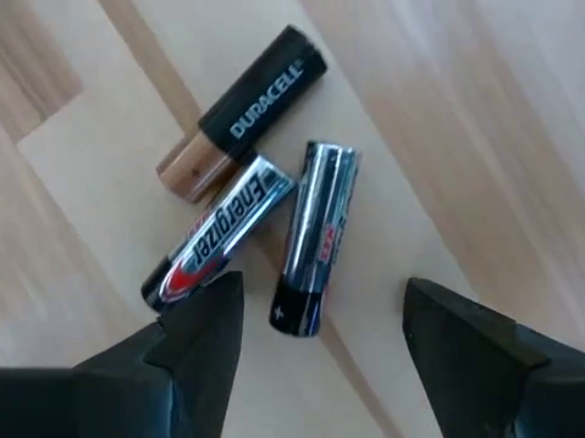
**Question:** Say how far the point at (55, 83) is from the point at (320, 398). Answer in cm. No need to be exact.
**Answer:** About 12 cm

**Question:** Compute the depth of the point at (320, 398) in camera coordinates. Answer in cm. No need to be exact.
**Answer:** About 12 cm

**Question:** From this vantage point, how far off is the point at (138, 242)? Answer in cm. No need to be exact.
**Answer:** About 11 cm

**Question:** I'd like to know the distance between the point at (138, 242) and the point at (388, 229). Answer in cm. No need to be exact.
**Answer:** About 7 cm

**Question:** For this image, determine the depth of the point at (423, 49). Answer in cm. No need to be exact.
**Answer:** About 10 cm

